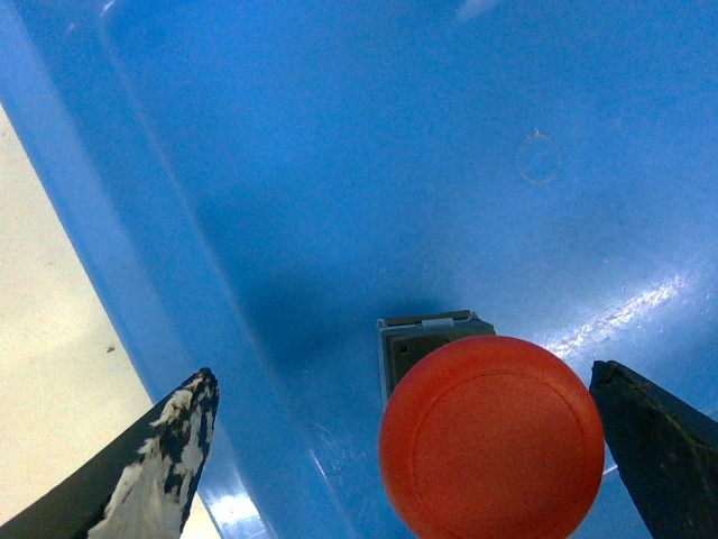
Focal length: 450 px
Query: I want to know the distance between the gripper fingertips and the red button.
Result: 2.9 centimeters.
